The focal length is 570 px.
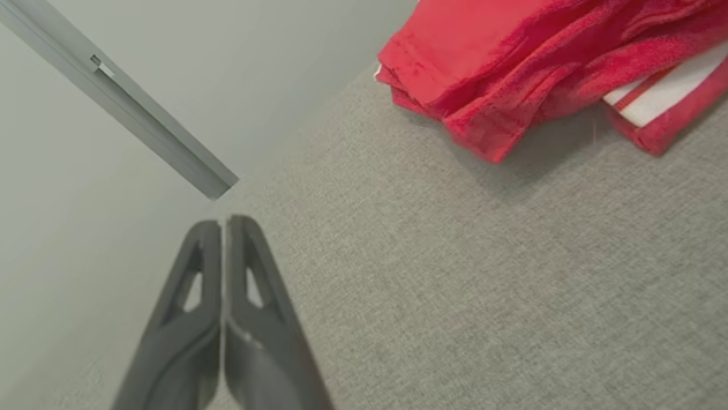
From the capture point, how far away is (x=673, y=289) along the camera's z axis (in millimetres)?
201

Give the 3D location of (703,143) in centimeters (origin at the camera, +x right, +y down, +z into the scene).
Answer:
(11.5, -2.2, 23.1)

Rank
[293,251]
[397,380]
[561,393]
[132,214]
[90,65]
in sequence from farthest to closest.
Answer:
[132,214]
[90,65]
[293,251]
[397,380]
[561,393]

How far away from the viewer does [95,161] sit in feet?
2.391

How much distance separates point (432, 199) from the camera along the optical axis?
0.290 meters

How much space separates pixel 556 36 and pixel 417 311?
4.62 inches

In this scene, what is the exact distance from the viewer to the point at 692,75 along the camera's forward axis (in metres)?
0.236

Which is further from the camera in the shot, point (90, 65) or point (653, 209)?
point (90, 65)

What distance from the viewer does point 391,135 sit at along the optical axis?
35.7cm

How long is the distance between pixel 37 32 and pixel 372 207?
21.82 inches

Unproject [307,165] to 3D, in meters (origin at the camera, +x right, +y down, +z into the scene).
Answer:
(-0.040, -0.027, 0.399)

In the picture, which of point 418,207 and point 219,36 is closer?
point 418,207

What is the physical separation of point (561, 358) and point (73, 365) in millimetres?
359

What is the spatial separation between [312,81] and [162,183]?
25.4 cm

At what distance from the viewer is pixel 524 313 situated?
0.222 m

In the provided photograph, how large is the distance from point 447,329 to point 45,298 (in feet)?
2.585

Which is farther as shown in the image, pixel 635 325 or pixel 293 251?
pixel 293 251

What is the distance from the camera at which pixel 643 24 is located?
9.05 inches

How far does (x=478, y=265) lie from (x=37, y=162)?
2.210ft

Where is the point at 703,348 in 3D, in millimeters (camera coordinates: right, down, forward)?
(92, 40, 186)

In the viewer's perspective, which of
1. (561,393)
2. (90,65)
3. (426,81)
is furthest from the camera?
(90,65)

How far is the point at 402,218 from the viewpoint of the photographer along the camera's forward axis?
0.291m

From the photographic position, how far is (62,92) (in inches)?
26.46
